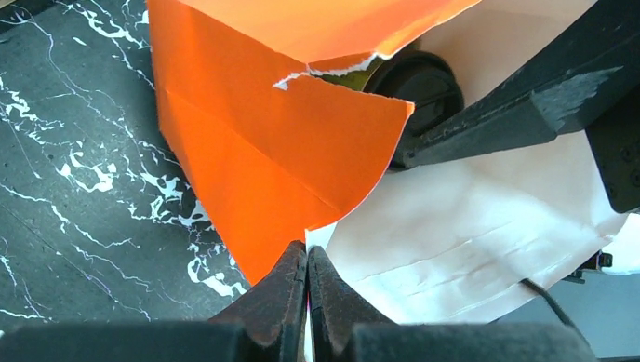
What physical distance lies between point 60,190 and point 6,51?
0.370 feet

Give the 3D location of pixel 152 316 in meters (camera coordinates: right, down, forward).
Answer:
(-0.145, 0.117, 0.338)

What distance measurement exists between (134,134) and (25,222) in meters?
0.11

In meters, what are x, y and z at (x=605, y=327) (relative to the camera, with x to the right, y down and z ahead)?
(0.488, 0.250, 0.677)

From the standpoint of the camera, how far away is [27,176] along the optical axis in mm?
305

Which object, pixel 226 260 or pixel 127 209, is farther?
pixel 226 260

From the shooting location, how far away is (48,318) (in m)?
0.30

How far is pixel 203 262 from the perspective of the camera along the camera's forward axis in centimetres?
36.4

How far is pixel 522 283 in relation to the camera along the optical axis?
0.712 feet

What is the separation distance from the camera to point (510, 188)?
232 millimetres

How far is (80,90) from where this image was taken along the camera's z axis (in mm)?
329

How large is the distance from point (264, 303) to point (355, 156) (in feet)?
0.18

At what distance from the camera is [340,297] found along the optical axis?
0.295ft

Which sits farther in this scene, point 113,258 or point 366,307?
point 113,258

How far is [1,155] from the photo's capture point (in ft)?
0.98

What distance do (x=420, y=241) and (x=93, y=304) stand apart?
267mm

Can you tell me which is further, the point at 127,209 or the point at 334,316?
the point at 127,209

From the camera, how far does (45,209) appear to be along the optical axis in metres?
0.31

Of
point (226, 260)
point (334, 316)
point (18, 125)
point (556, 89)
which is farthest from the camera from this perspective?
point (226, 260)

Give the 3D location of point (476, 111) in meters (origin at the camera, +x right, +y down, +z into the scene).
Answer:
(0.057, -0.025, 0.148)

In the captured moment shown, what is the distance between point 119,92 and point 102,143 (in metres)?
0.05

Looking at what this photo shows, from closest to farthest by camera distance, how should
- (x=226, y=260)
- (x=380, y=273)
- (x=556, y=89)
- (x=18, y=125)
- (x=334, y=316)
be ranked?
(x=334, y=316) → (x=556, y=89) → (x=380, y=273) → (x=18, y=125) → (x=226, y=260)

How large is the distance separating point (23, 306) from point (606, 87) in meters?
0.38
